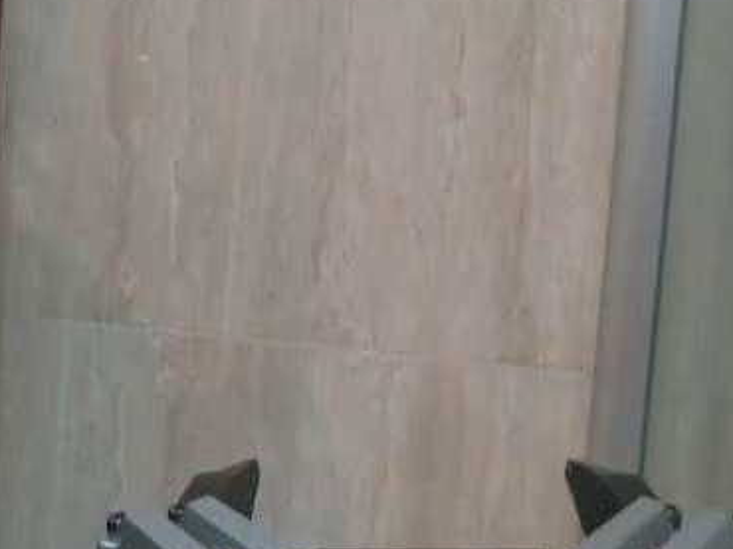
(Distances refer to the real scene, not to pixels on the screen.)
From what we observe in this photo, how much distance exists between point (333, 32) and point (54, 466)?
0.353 m

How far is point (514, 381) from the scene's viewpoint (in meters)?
0.586

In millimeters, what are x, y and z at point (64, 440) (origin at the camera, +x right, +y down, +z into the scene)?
(-246, 101, 527)

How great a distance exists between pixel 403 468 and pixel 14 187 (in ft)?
1.200

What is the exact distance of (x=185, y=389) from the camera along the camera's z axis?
0.539m

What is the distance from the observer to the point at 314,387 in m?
0.557

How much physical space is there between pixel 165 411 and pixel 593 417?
0.380m

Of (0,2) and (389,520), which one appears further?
(389,520)

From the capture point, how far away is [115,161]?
1.709 feet

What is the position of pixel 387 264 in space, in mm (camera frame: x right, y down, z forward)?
(19, -7, 561)

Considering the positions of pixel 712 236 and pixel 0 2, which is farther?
pixel 712 236

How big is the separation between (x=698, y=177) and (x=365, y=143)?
294 millimetres

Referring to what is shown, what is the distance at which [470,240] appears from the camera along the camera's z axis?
1.875 ft

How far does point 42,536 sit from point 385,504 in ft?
0.935

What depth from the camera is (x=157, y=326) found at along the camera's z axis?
1.749ft

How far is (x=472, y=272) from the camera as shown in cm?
57.3

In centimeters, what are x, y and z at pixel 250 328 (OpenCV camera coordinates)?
(-9.8, 3.3, 54.5)

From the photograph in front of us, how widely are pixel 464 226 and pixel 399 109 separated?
0.318 feet

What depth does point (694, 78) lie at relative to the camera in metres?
0.547

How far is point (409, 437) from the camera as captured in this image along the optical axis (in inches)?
22.56
